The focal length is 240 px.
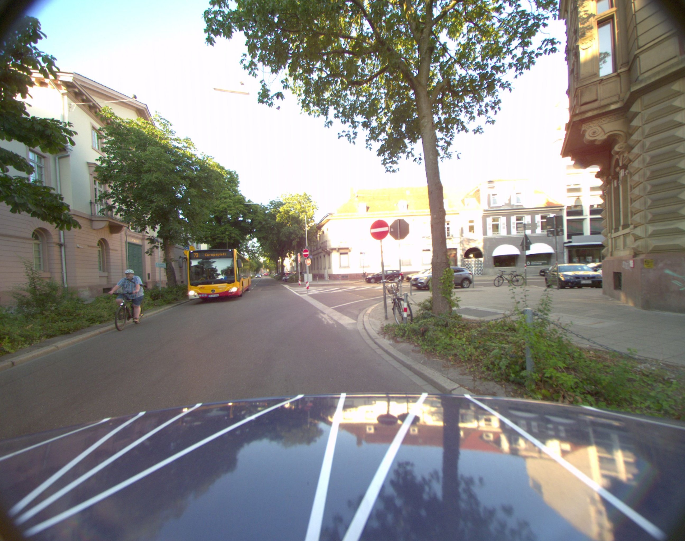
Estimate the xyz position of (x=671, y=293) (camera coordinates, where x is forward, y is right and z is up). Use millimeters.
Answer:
(5107, 6965, -434)

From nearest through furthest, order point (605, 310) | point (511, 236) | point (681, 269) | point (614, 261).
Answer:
1. point (681, 269)
2. point (605, 310)
3. point (614, 261)
4. point (511, 236)

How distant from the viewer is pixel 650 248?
17.6 ft

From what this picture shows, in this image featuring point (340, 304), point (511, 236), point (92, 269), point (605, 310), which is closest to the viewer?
point (605, 310)

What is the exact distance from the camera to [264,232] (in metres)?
31.9

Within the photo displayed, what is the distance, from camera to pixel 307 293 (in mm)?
16876

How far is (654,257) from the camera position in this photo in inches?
210

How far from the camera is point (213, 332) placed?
22.5ft

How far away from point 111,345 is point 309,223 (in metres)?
27.7

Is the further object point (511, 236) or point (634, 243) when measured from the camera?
point (511, 236)

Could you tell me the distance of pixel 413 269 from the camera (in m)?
31.5

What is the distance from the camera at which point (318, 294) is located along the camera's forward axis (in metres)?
16.2

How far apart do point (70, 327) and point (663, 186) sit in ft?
51.7

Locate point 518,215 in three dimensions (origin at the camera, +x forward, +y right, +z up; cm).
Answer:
(3038, 2204, 730)

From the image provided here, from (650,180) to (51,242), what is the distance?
82.1ft

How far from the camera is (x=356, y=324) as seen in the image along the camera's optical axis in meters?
7.14

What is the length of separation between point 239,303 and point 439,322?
1111 cm

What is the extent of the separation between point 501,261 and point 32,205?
4335cm

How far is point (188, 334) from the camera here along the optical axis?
6.78 m

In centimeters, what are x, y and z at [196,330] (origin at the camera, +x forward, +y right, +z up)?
(728, -445, -172)

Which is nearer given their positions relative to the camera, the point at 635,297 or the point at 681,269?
the point at 681,269

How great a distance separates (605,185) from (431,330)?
8.67m

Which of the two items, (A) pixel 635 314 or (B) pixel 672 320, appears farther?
(A) pixel 635 314
